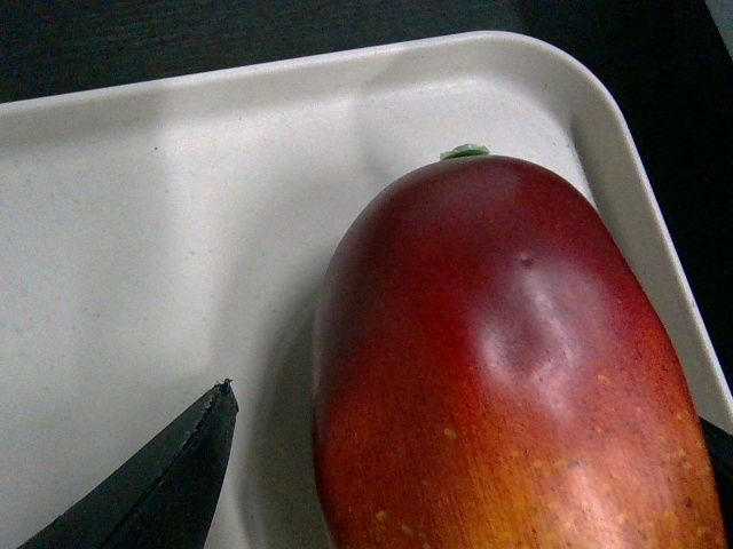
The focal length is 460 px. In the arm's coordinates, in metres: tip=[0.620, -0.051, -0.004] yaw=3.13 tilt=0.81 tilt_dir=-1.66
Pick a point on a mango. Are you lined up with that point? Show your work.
Mango: pixel (504, 378)
Where the gripper would land if it went straight down: (418, 388)
Error right in the image ≈ 0.006 m
Error up in the image ≈ -0.001 m
Image right, in the arm's axes = (cos(yaw), sin(yaw)) = (cos(3.13), sin(3.13)) = (-1.000, 0.012)
Image up, in the arm's axes = (-sin(yaw), cos(yaw)) = (-0.012, -1.000)
Move = error right × image right + error up × image up = 0.006 × (-1.000, 0.012) + (-0.001) × (-0.012, -1.000) = (-0.006, 0.001) m
Target = tip + move = (0.620, -0.051) + (-0.006, 0.001) = (0.614, -0.050) m
Length of the move = √((-0.006)² + 0.001²) = 0.006 m
Lined up (within 0.02 m)? 0.006 < 0.02, so yes
